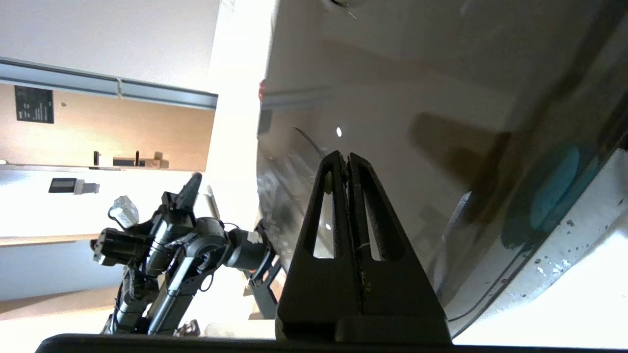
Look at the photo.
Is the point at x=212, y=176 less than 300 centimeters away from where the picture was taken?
yes
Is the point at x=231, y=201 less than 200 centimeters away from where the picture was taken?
yes
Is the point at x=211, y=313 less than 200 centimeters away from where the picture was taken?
yes
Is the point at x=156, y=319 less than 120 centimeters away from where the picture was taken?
yes
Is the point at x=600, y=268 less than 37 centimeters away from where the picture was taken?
yes
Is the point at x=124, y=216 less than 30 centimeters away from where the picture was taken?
no
